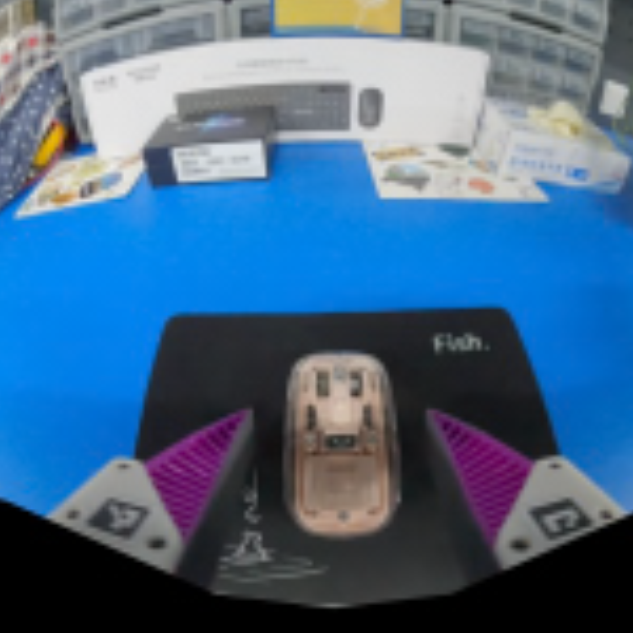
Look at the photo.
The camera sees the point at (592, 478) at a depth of 6.8 in.
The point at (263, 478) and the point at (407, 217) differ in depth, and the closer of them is the point at (263, 478).
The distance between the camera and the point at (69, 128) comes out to 18.0 in.
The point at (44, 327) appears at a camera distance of 10.3 in.
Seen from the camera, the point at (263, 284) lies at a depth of 11.4 in.
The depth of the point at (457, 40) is 14.5 in.
